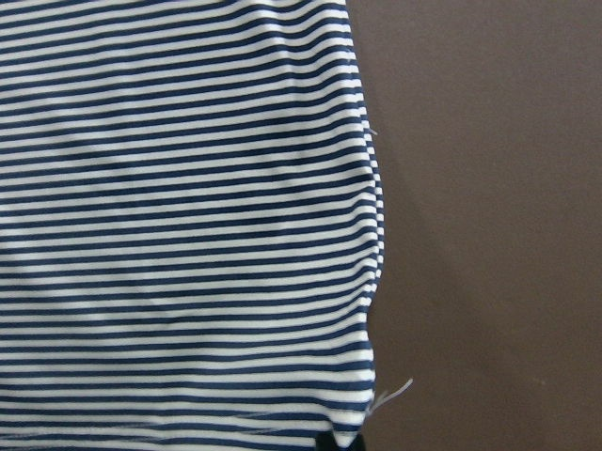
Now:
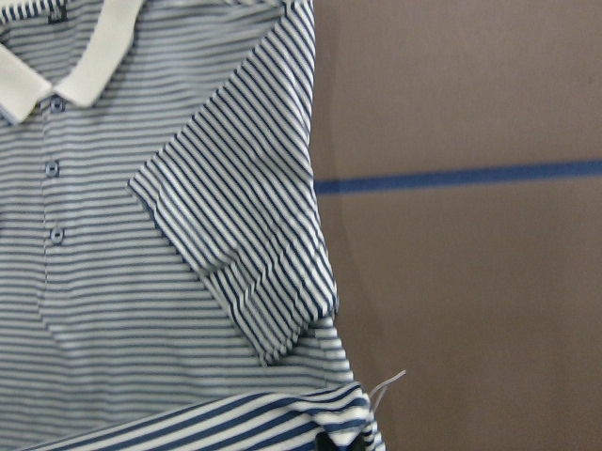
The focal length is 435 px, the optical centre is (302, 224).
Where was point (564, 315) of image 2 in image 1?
out of view
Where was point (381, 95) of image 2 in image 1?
out of view
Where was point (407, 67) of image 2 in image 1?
out of view
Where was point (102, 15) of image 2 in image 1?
out of view
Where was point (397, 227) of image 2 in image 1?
out of view
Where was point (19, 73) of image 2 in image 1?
out of view
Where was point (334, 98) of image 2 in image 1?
out of view
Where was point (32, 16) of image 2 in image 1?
out of view
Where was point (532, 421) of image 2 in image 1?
out of view
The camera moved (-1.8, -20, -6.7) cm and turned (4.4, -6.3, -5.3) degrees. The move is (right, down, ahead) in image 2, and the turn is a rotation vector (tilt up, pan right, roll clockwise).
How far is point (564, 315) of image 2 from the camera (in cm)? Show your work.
Match in image 1: out of view, so can't triangulate
Estimated depth ≈ 25.2 cm
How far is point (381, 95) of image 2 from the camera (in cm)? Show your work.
Match in image 1: out of view, so can't triangulate
Estimated depth ≈ 28.6 cm
